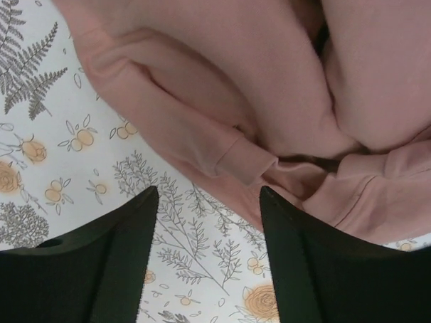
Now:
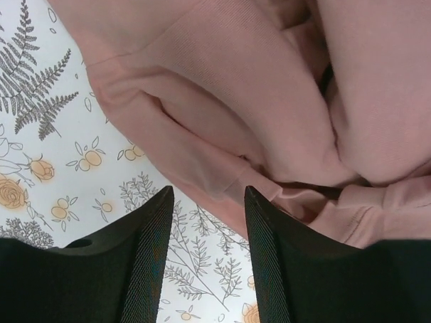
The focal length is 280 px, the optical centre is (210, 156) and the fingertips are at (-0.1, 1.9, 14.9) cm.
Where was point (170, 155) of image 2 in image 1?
[162, 128]
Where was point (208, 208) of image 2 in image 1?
[204, 186]
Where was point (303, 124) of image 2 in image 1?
[298, 86]
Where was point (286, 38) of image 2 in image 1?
out of view
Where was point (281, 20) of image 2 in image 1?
out of view
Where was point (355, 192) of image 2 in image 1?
[355, 161]
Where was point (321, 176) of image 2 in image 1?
[319, 145]
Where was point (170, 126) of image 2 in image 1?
[160, 97]
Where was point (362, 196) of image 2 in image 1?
[362, 165]
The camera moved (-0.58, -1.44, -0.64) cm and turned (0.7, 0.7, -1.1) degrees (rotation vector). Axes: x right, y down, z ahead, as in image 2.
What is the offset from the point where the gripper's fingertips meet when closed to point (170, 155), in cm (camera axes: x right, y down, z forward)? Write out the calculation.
Match in image 1: (162, 128)
Lens distortion: small
Without the rotation = (162, 128) rotated by (-0.7, -0.7, 1.1) degrees = (159, 130)
Parallax in y = 130 - 155 = -25 px
Pixels from centre = 130 - 156 = -26 px
Depth = (focal length * move down - pixels from centre * move ahead) / parallax = (280 * (-1.44) - (-26) * (-0.64)) / (-25) = (-403.2 - 16.64) / (-25) = -419.84 / (-25) = 16.8 cm
Right of the camera = (x - centre x) * depth / focal length = (170 - 210) * 16.8 / 280 = -2.4 cm
Down from the camera = (y - centre y) * depth / focal length = (155 - 156) * 16.8 / 280 = -0.1 cm
From the fingertips = (right, down, depth) - fingertips = (-2.4, -0.1, 16.8) - (-0.1, 1.9, 14.9) = (-2.3, -2.0, 1.9) cm
Between the fingers? no
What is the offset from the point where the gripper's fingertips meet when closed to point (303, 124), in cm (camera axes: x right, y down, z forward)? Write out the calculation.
Match in image 1: (298, 86)
Lens distortion: small
Without the rotation = (298, 86) rotated by (-0.7, -0.7, 1.1) degrees = (295, 92)
Parallax in y = 92 - 124 = -32 px
Pixels from centre = 92 - 156 = -64 px
Depth = (focal length * move down - pixels from centre * move ahead) / parallax = (280 * (-1.44) - (-64) * (-0.64)) / (-32) = (-403.2 - 40.96) / (-32) = -444.16 / (-32) = 13.9 cm
Right of the camera = (x - centre x) * depth / focal length = (303 - 210) * 13.9 / 280 = 4.6 cm
Down from the camera = (y - centre y) * depth / focal length = (124 - 156) * 13.9 / 280 = -1.6 cm
From the fingertips = (right, down, depth) - fingertips = (4.6, -1.6, 13.9) - (-0.1, 1.9, 14.9) = (4.7, -3.5, -1.0) cm
Between the fingers? no
